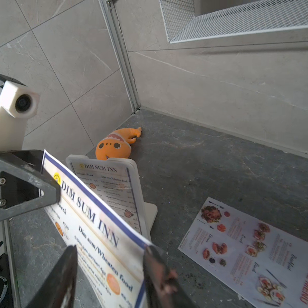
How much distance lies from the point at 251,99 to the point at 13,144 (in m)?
0.543

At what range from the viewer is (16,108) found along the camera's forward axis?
15.0cm

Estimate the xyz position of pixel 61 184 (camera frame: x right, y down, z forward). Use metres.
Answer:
(-0.085, 0.027, 0.144)

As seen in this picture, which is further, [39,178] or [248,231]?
[248,231]

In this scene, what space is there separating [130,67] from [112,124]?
0.247m

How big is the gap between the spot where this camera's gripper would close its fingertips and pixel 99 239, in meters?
0.028

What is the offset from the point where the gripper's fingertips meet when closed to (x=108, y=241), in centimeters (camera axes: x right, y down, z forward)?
(-0.7, 0.2, 1.6)

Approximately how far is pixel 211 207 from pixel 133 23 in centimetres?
59.9

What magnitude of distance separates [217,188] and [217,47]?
0.330 meters

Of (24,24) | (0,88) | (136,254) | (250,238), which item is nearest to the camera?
(136,254)

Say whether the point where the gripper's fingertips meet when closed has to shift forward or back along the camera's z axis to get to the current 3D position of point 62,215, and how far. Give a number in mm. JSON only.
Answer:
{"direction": "forward", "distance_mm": 53}

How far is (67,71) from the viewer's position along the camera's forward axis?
23.56 inches

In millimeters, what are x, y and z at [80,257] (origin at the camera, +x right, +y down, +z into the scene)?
(-60, 80, 131)

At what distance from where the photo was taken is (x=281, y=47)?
1.370 ft

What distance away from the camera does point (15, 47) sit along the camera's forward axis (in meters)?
0.462

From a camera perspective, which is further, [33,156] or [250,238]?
[250,238]

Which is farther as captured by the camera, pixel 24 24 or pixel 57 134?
pixel 57 134

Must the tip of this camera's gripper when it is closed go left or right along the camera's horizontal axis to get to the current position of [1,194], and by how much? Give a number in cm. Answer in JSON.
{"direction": "left", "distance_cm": 12.7}

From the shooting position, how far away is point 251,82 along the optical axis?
0.492m

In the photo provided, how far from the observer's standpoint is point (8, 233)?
48.0cm

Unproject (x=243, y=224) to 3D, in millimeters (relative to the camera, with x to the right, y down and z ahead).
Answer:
(174, 135, 409)

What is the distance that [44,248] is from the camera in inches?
17.09

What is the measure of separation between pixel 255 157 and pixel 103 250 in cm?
49.2

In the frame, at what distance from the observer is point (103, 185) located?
34.1 centimetres

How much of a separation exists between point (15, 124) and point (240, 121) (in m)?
0.572

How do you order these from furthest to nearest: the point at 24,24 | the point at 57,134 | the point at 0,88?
the point at 57,134 → the point at 24,24 → the point at 0,88

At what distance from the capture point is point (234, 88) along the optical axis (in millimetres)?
525
